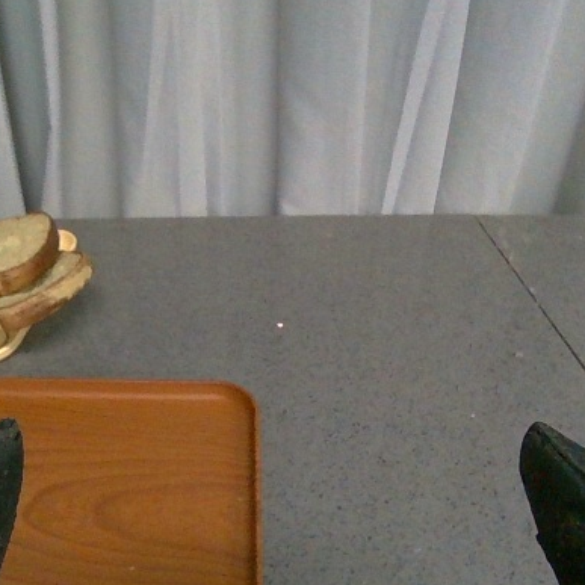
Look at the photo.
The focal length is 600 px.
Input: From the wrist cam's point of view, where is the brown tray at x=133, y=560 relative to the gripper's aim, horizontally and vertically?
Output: 2.3 inches to the left, then 8.9 inches down
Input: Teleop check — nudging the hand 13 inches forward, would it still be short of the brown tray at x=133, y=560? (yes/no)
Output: No
